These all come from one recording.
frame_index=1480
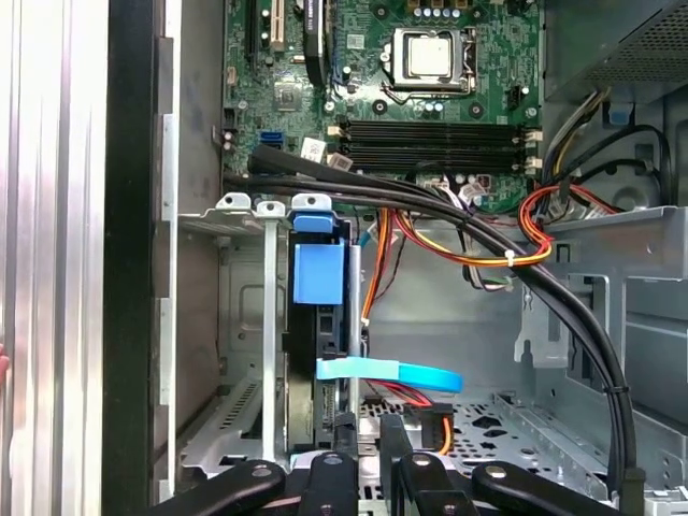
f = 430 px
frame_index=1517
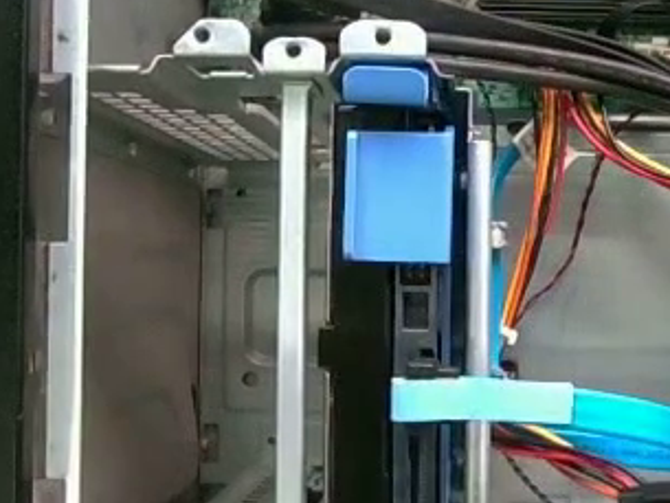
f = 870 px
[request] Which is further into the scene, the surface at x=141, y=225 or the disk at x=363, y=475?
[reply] The surface at x=141, y=225
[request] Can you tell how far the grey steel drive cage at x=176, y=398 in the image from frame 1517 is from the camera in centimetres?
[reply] Approx. 30.0 cm
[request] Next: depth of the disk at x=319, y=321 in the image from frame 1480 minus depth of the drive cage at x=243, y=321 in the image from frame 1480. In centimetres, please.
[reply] Approx. -14.6 cm
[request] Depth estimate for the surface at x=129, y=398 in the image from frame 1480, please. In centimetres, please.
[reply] Approx. 16.7 cm
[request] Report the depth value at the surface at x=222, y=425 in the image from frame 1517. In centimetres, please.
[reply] Approx. 33.3 cm
